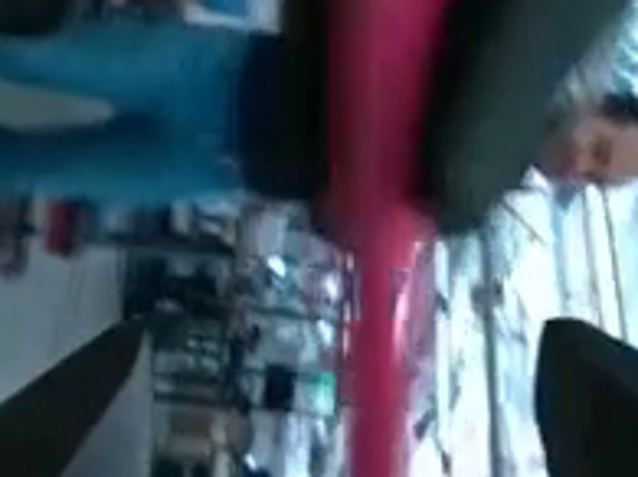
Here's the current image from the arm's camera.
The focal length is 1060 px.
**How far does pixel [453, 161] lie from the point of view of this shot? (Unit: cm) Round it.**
About 9 centimetres.

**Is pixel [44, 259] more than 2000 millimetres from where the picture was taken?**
Yep.

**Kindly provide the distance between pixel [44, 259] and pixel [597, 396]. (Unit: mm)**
About 4612 millimetres.

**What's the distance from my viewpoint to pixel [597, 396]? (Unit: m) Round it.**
About 0.09 metres.

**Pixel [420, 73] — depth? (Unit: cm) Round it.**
About 9 centimetres.

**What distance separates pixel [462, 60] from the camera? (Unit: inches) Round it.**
About 4 inches.

